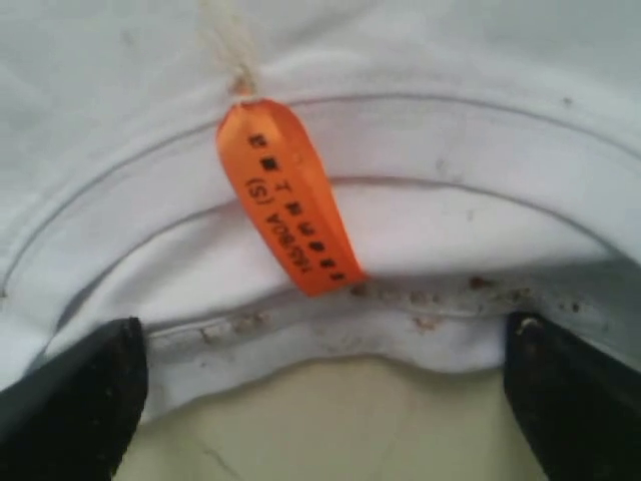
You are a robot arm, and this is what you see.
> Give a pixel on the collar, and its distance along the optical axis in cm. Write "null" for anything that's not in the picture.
(401,150), 10 cm
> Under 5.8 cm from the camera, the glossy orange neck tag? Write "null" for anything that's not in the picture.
no
